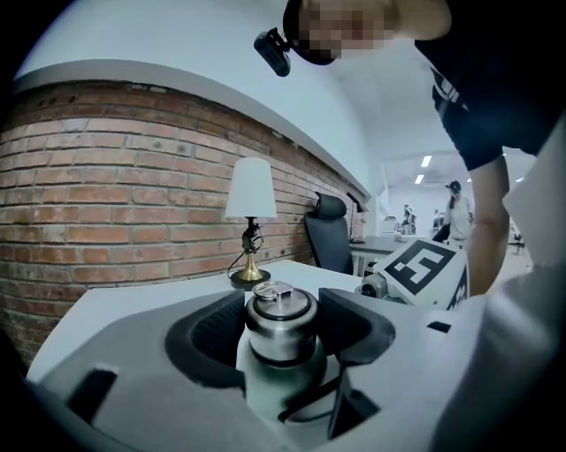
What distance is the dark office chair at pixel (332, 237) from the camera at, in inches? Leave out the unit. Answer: 34.3
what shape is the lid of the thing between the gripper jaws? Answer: Round, like a short cylinder
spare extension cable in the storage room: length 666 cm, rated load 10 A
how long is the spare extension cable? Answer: The spare extension cable is 666 cm long.
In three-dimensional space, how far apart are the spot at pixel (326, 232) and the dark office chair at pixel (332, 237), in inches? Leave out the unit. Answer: 2.6
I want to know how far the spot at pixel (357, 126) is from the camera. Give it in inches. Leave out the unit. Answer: 64.1
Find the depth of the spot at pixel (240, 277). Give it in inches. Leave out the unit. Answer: 15.4
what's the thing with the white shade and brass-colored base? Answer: It's a table lamp.
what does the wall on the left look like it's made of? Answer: Red-brown bricks
